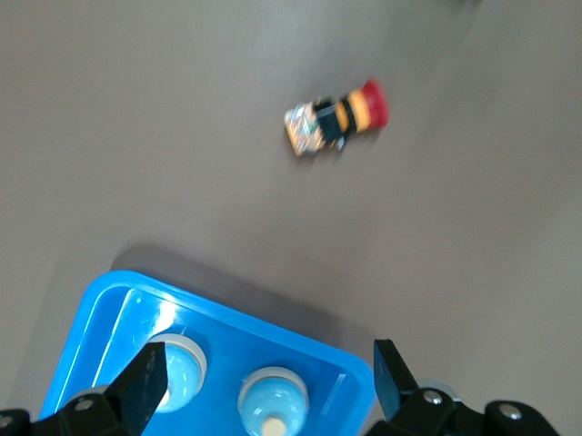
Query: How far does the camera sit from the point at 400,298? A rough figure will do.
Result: About 32 centimeters
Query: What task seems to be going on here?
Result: Possibly moving small items with a gripper
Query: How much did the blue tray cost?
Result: The photo doesn't show what the tray cost, so I can't tell.
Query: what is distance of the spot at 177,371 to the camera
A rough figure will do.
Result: About 28 centimeters
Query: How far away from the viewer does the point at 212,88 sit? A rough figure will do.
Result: About 28 centimeters
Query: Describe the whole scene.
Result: A plain grey surface is seen from above, with a blue tray at the bottom holding light blue bottle-like items with pale rings and tips. A small, slightly blurry object with a red end, orange and black stripes and a shiny patterned end lies on the surface beyond the tray. Two black gripper fingers reach in from the bottom corners.
